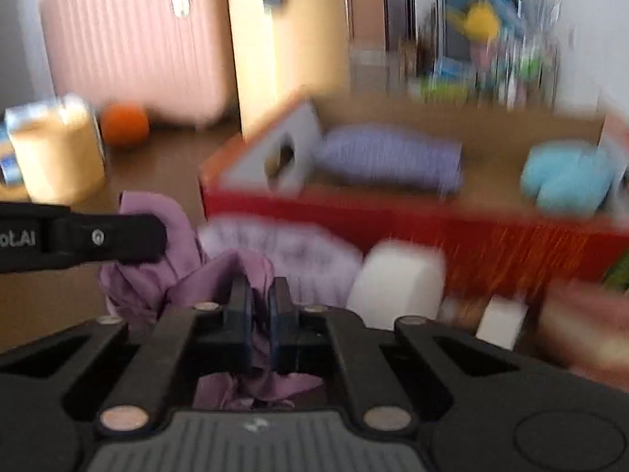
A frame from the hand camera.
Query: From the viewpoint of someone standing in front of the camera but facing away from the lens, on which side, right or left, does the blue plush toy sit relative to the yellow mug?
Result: right
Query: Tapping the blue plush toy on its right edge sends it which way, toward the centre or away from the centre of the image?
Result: toward the centre
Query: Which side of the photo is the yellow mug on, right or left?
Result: left
